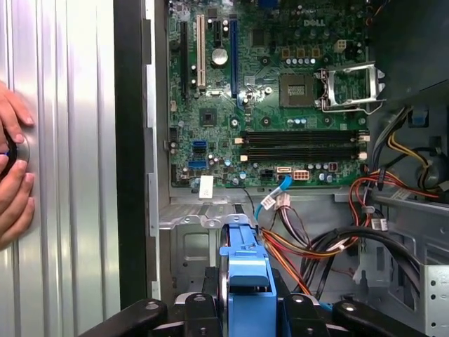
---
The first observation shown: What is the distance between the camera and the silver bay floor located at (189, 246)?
Around 36.4cm.

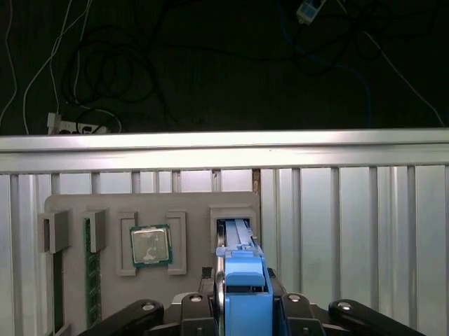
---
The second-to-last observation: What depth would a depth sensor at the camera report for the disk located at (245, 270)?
Close to 12.3cm.

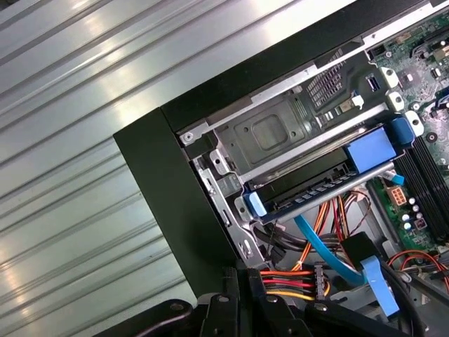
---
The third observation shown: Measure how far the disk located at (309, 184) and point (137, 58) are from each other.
27.8cm

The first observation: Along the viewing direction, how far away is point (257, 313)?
11.7cm from the camera.

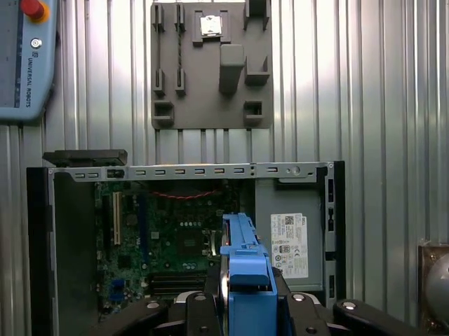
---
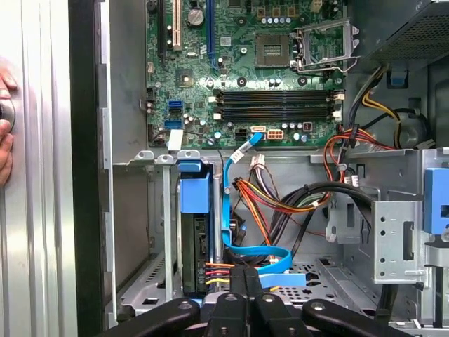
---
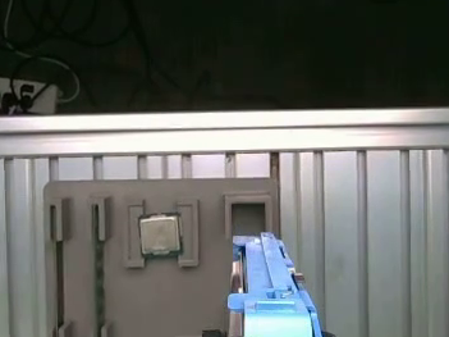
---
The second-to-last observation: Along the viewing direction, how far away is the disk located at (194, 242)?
21.5cm.

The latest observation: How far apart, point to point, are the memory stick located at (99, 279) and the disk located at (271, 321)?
About 34.0cm apart.

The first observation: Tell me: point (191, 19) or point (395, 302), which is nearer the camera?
Point (395, 302) is nearer the lens.

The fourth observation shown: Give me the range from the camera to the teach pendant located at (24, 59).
Close to 43.8cm.

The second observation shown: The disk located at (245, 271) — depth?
It's roughly 12.4cm from the lens.

